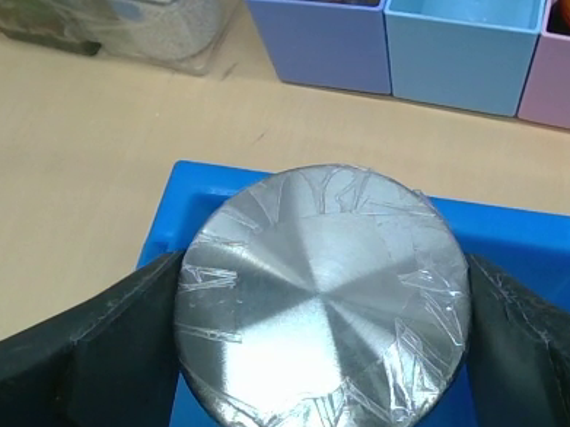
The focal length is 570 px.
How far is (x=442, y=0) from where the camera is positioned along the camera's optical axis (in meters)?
0.346

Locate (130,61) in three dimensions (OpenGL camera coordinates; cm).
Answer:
(-9.8, 9.8, -37.7)

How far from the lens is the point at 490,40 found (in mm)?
256

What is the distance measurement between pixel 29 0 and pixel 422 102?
237 millimetres

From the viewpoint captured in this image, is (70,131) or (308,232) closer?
(308,232)

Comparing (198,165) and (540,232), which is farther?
(198,165)

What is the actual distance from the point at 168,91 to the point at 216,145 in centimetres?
5.4

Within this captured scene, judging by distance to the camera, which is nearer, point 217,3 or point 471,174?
point 471,174

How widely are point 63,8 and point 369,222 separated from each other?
286 mm

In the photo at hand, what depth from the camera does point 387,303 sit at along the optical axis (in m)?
0.117

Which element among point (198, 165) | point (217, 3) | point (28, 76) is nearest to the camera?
point (198, 165)

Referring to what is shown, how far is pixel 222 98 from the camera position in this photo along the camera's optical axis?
0.351m

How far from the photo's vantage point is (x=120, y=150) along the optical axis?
1.145ft

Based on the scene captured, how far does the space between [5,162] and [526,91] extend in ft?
0.998

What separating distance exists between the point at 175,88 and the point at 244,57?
47 millimetres

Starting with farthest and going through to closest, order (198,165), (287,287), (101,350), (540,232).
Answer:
(198,165)
(540,232)
(287,287)
(101,350)

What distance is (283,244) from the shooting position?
0.128 meters

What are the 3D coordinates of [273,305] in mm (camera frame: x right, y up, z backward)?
(-2, -17, -107)

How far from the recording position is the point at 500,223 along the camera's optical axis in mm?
171

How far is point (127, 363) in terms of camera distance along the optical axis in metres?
0.104

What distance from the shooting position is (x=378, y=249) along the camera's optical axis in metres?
0.124

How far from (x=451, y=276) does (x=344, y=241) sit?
0.024m

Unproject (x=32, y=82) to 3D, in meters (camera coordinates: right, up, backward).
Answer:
(-0.162, 0.085, -0.385)
